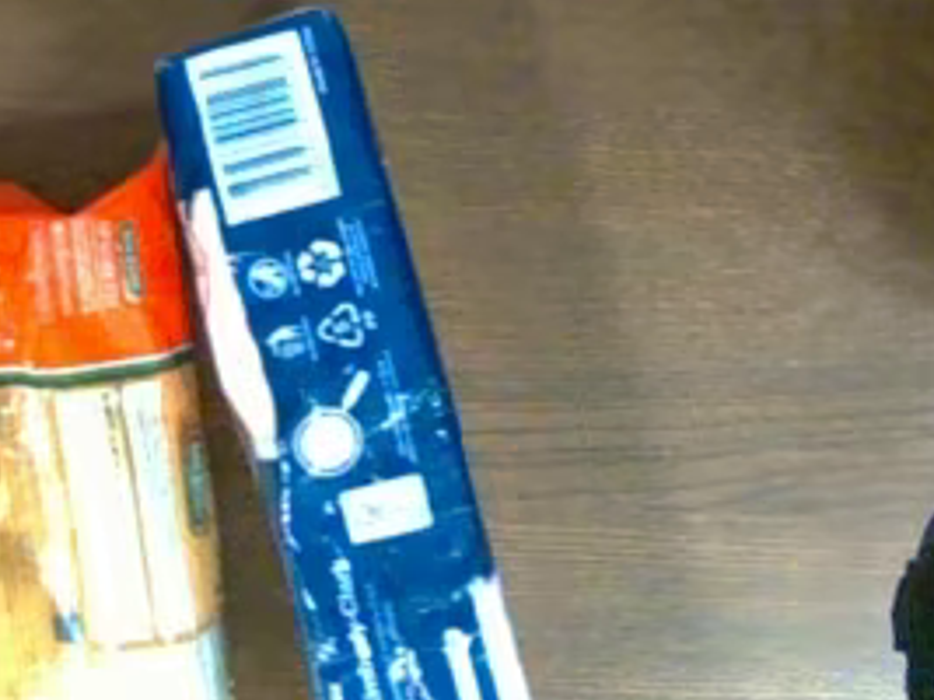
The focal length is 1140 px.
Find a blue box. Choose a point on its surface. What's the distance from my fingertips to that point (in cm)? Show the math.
Where the fingertips would meet: pixel (341, 583), depth ≈ 9.5 cm
Blue box: pixel (316, 316), depth ≈ 29.7 cm
Forward = object depth - fingertip depth = 29.7 - 9.5 = 20.2 cm
Right of the fingertips ≈ -0.8 cm
Down from the fingertips ≈ 0.2 cm
Distance = √(forward² + right² + down²) = √(20.2² + (-0.8)² + 0.2²) = 20.2 cm
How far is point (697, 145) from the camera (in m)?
0.377
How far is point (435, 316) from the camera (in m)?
0.373
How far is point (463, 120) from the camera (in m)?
0.376
